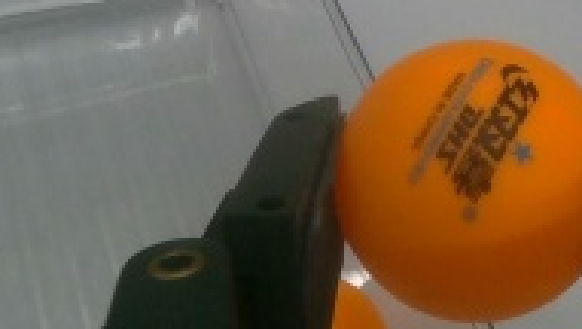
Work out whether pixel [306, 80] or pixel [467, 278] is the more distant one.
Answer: Pixel [306, 80].
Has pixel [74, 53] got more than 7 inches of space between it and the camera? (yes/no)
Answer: Yes.
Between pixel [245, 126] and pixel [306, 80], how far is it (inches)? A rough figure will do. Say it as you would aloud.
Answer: One inch.
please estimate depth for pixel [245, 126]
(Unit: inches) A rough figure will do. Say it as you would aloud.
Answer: Nine inches.
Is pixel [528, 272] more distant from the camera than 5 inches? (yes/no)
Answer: No.
